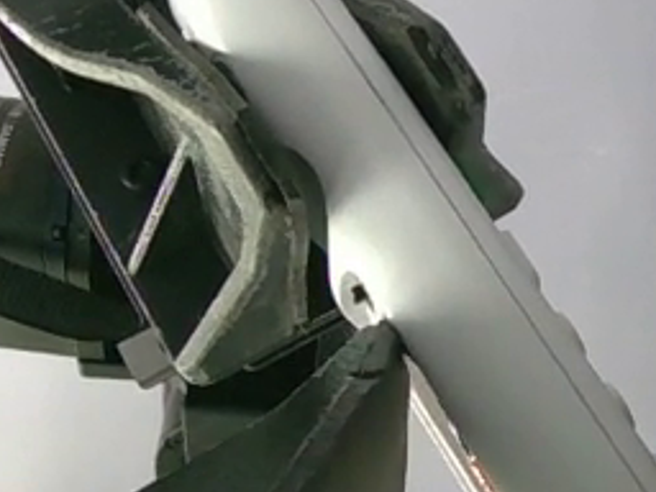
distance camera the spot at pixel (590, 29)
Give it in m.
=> approx. 0.666 m
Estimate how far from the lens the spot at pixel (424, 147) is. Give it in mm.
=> approx. 146 mm
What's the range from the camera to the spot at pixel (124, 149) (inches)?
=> approx. 8.7 in
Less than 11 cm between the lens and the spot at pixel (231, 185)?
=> no
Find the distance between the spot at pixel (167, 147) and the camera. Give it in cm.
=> approx. 21.1 cm
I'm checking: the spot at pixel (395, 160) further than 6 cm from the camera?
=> yes
